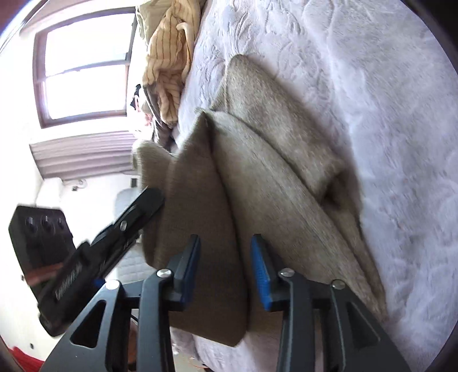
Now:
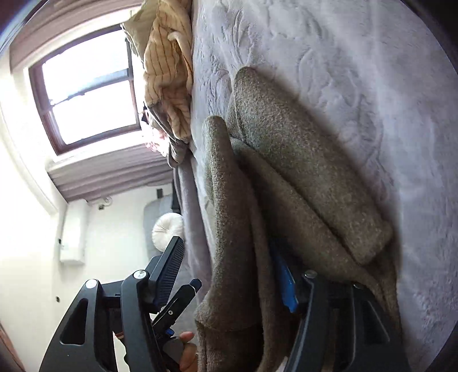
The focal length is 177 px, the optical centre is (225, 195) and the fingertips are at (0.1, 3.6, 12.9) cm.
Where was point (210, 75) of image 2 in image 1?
[208, 62]
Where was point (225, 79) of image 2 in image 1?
[220, 65]
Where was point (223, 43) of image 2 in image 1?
[225, 36]
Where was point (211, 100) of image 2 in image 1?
[204, 83]
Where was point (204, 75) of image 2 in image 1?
[203, 62]
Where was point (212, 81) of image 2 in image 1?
[209, 67]
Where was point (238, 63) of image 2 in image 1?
[235, 51]
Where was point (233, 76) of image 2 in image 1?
[228, 61]
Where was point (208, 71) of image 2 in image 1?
[207, 59]
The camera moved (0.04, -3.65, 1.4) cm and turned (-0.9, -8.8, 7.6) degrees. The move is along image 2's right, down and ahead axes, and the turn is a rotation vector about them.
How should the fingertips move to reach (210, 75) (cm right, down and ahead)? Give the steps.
In image 1: (208, 62)
Lens distortion: too large to triangulate
Depth by eye ≈ 16.7 cm
Right of the camera ≈ -1.6 cm
Down from the camera ≈ -13.6 cm
Offset = (right, down, depth) − fingertips = (-1.6, -13.6, 16.7) − (0.1, 3.6, 12.9) = (-1.7, -17.2, 3.8) cm
Between the fingers? no
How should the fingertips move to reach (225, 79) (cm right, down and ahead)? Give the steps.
In image 1: (220, 65)
Lens distortion: too large to triangulate
Depth by eye ≈ 14.2 cm
Right of the camera ≈ 0.0 cm
Down from the camera ≈ -11.1 cm
Offset = (right, down, depth) − fingertips = (0.0, -11.1, 14.2) − (0.1, 3.6, 12.9) = (-0.1, -14.7, 1.3) cm
Between the fingers? no
